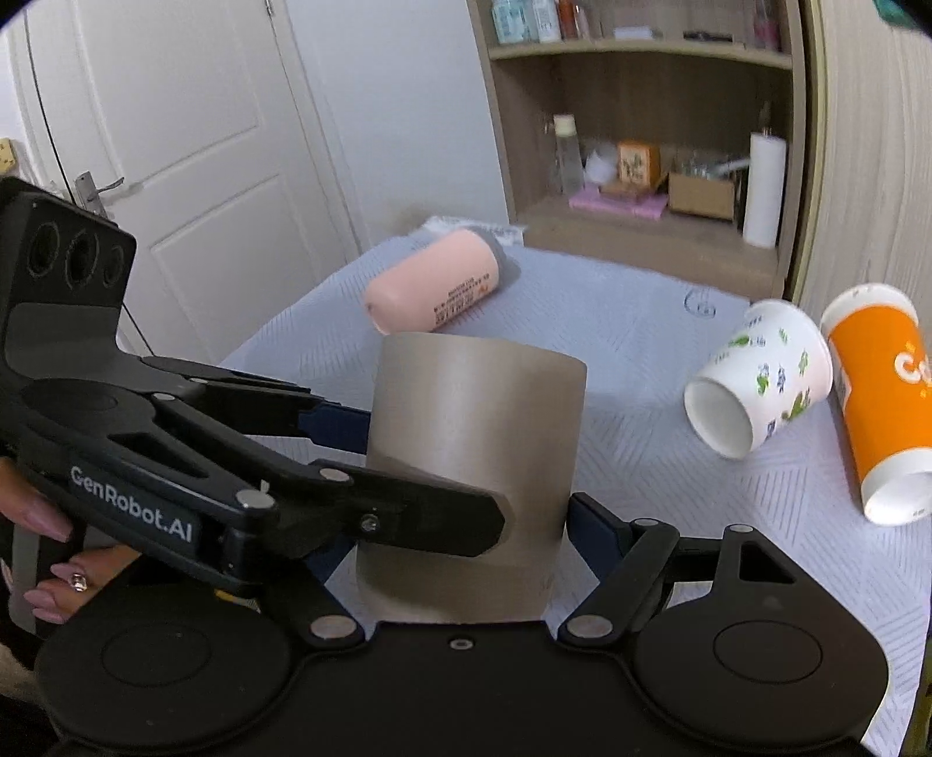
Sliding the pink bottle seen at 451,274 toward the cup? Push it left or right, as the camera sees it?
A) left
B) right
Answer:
B
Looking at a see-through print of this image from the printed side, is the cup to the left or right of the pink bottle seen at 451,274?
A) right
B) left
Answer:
A
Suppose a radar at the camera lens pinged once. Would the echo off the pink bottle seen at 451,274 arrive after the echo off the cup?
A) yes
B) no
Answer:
A
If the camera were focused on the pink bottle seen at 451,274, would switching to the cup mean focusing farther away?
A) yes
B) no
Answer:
B
